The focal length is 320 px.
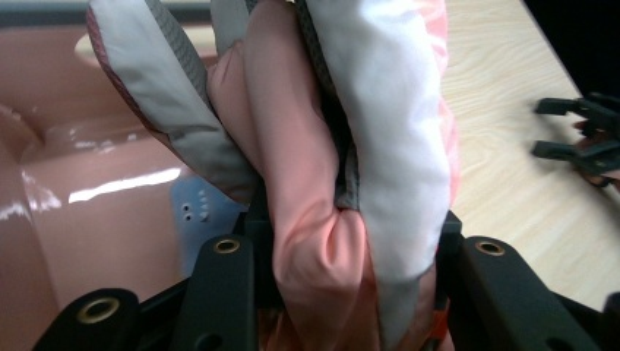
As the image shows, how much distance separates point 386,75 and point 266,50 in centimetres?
3.0

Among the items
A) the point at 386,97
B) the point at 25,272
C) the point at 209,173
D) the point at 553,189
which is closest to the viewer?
the point at 386,97

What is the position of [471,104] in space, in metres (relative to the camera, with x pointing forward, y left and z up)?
(0.399, -0.204, 0.090)

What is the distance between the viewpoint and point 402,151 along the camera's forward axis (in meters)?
0.07

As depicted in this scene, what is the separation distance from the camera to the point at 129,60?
7.5 centimetres

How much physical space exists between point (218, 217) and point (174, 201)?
0.03 m

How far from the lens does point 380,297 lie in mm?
73

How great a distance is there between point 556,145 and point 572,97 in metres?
0.22

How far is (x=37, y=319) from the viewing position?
15.8 centimetres

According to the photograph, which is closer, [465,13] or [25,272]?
[25,272]

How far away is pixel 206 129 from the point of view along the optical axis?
3.47 inches

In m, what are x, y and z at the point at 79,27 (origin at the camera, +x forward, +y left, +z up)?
(0.146, 0.107, 0.069)

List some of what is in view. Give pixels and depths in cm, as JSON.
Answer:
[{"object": "bunched glove", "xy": [329, 146], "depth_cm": 7.5}]

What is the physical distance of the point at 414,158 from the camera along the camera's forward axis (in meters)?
0.07

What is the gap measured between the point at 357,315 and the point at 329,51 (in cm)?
5.9

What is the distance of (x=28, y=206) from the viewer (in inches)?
6.94

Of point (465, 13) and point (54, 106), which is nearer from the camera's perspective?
point (54, 106)

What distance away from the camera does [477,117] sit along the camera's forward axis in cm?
39.5
